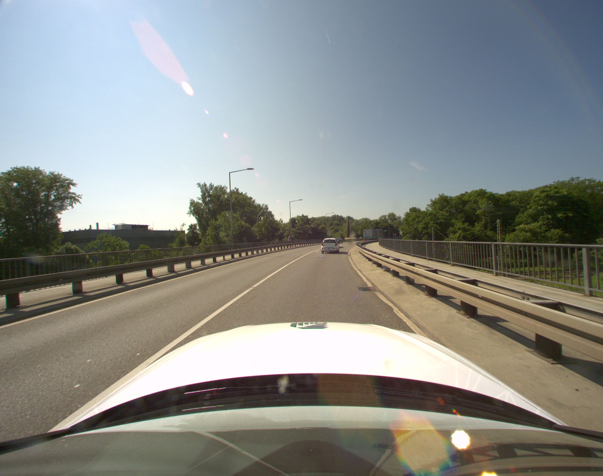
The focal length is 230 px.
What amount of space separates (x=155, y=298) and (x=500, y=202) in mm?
102335

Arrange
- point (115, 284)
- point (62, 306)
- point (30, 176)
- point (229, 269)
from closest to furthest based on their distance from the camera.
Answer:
point (62, 306), point (115, 284), point (229, 269), point (30, 176)

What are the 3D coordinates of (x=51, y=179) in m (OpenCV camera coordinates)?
(-83.74, -18.61, 74.21)

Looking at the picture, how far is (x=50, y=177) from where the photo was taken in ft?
237

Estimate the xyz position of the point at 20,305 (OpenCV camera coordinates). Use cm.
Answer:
(-634, 150, 501)

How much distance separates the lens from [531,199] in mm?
77391

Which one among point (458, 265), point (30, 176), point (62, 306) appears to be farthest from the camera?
point (30, 176)

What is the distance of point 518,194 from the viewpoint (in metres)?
73.8

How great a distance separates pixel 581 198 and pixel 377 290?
9631 centimetres

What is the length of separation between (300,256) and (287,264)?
5161mm

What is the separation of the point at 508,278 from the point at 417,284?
2556mm

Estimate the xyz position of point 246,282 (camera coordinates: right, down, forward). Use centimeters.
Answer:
(-202, 155, 772)

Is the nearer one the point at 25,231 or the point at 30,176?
the point at 25,231

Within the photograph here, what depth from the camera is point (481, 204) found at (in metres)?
73.9

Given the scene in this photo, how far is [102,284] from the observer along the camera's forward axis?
7.44 meters

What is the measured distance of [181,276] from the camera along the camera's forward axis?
934 cm

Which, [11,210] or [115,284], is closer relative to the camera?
[115,284]

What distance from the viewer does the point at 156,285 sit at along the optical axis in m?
7.45

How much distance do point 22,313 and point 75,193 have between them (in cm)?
10756

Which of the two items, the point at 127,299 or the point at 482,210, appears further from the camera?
the point at 482,210

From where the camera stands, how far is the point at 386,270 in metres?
8.95

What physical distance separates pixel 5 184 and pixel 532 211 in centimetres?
15663

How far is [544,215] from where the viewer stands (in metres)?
64.2
